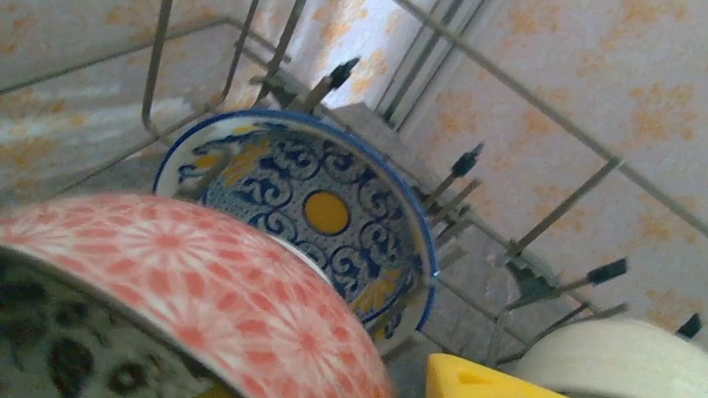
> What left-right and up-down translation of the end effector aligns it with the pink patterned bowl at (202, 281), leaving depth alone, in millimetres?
Left: 25 mm / up: 36 mm
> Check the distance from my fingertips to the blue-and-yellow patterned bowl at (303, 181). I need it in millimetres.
137 mm
